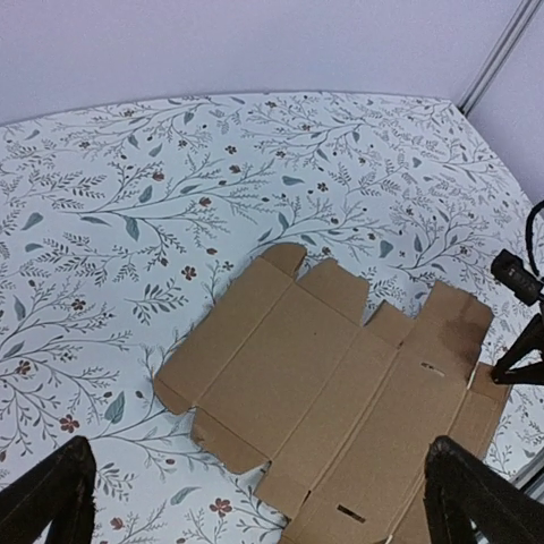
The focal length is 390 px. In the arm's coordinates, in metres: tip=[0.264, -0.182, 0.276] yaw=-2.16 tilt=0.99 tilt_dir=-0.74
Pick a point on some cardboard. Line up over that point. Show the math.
Cardboard: at (304, 390)
Spot straight below the gripper: (195, 471)
Error right in the image ≈ 0.103 m
Error up in the image ≈ 0.083 m
Image right, in the arm's axes = (cos(yaw), sin(yaw)) = (cos(-2.16), sin(-2.16)) = (-0.556, -0.831)
Image up, in the arm's axes = (-sin(yaw), cos(yaw)) = (0.831, -0.556)
Move = error right · image right + error up · image up = 0.103 · (-0.556, -0.831) + 0.083 · (0.831, -0.556) = (0.012, -0.132) m
Goal = tip + move = (0.264, -0.182) + (0.012, -0.132) = (0.276, -0.314) m
Length of the move = √(0.012² + (-0.132)²) = 0.133 m
Lined up already (within 0.02 m)? 0.133 ≥ 0.02, so no
